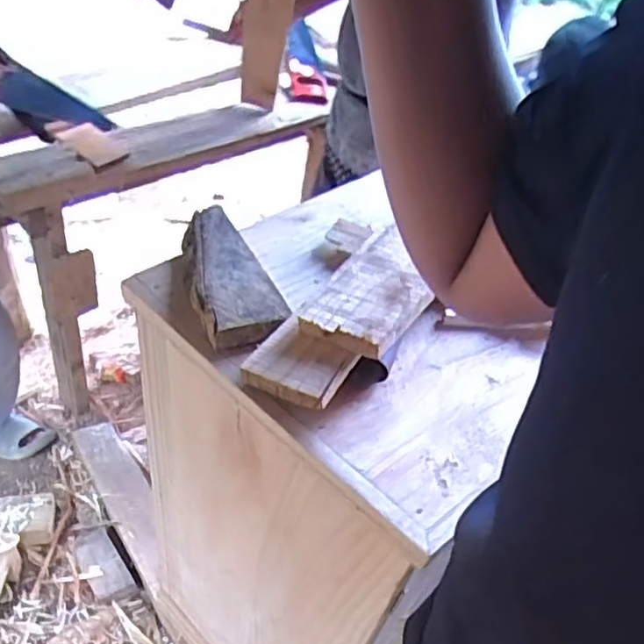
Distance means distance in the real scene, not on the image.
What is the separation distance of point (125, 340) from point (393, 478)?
1540 millimetres

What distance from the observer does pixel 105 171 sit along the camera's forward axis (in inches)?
54.47

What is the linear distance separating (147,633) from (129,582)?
0.13 meters

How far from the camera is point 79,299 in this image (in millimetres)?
1455

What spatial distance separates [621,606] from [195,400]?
535 mm

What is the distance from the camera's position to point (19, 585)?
1347mm

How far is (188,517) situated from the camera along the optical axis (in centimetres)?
96.0

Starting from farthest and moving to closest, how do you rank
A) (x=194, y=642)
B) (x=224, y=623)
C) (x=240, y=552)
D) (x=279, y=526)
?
(x=194, y=642) → (x=224, y=623) → (x=240, y=552) → (x=279, y=526)

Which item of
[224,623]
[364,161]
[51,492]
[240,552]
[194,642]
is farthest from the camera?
[51,492]

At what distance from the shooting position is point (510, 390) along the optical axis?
0.68m

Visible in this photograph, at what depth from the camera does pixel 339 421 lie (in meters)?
0.62

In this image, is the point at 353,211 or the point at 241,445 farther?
the point at 353,211

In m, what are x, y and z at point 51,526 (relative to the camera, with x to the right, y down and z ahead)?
(-0.663, 0.496, 1.443)

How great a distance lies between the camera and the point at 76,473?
1.56 m

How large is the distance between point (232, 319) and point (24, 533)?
1.07 m

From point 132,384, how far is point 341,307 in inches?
51.46

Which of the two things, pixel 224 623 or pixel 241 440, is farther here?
pixel 224 623

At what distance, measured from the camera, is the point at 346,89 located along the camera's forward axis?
1.26 metres

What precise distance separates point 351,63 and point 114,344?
1.13 meters

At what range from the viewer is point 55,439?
5.592ft

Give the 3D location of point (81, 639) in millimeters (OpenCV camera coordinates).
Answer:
(-528, 692, 1258)

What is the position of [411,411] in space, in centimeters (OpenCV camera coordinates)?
(8.8, 9.1, 64.5)

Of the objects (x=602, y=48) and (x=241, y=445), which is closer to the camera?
(x=602, y=48)
